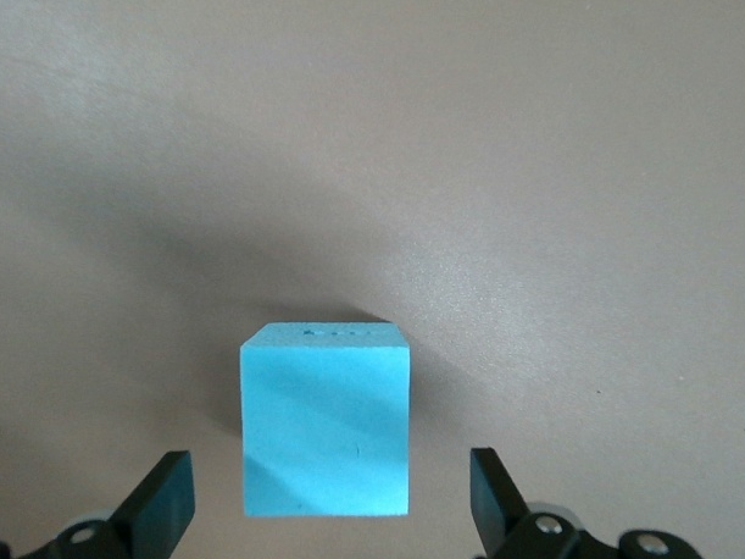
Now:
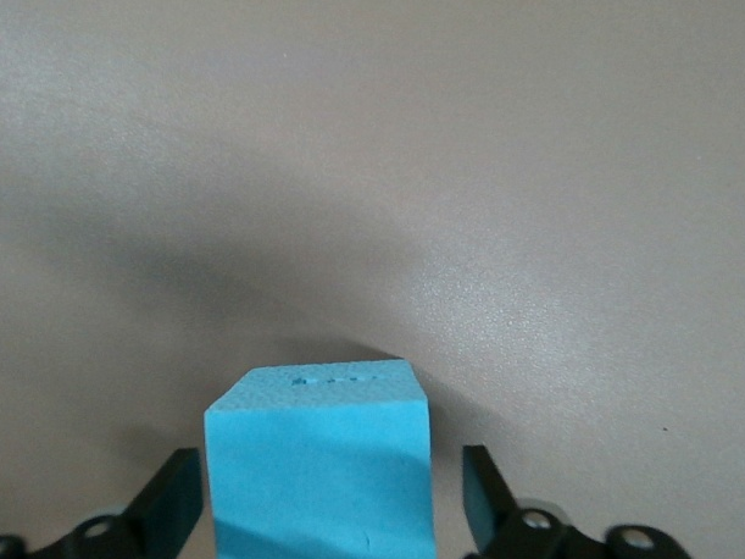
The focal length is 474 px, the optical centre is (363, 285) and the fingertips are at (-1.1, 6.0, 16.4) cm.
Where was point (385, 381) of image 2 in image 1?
[378, 335]
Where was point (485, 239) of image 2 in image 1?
[465, 229]
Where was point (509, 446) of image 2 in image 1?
[473, 398]
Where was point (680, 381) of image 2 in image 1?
[615, 353]
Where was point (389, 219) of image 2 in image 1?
[387, 207]
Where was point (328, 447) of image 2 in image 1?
[334, 380]
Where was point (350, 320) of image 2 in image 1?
[350, 288]
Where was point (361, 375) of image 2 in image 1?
[358, 331]
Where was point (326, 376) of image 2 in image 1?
[330, 330]
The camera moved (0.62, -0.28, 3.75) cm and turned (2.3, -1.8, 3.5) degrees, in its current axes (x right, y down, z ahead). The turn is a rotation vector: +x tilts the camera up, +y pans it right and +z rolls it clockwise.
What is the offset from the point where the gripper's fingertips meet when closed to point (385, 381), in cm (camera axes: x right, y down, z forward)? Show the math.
In image 1: (378, 335)
Lens distortion: small
Corrected for the turn = (378, 335) rotated by (-2.3, 1.8, -3.5) degrees = (397, 353)
Shift in y = 353 - 381 = -28 px
Pixels from centre = 353 - 285 = 68 px
Depth = (focal length × move down - pixels from centre × move ahead) / shift = (474 × (-0.28) - 68 × 3.75) / (-28) = (-132.72 - 255) / (-28) = -387.72 / (-28) = 13.8 cm
Right of the camera = (x - centre x) × depth / focal length = (385 - 363) × 13.8 / 474 = 0.6 cm
Down from the camera = (y - centre y) × depth / focal length = (381 - 285) × 13.8 / 474 = 2.8 cm
From the fingertips = (right, down, depth) - fingertips = (0.6, 2.8, 13.8) - (-1.1, 6.0, 16.4) = (1.7, -3.2, -2.6) cm
Between the fingers? no
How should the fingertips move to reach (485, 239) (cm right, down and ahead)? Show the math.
In image 1: (465, 229)
Lens distortion: small
Corrected for the turn = (465, 229) rotated by (-2.3, 1.8, -3.5) degrees = (477, 241)
Shift in x = 477 - 485 = -8 px, too small to triangulate
Estimated depth ≈ 17.7 cm
Right of the camera = (x - centre x) × depth / focal length = (485 - 363) × 17.7 / 474 = 4.6 cm
Down from the camera = (y - centre y) × depth / focal length = (239 - 285) × 17.7 / 474 = -1.7 cm
From the fingertips = (right, down, depth) - fingertips = (4.6, -1.7, 17.7) - (-1.1, 6.0, 16.4) = (5.7, -7.7, 1.3) cm
Between the fingers? no
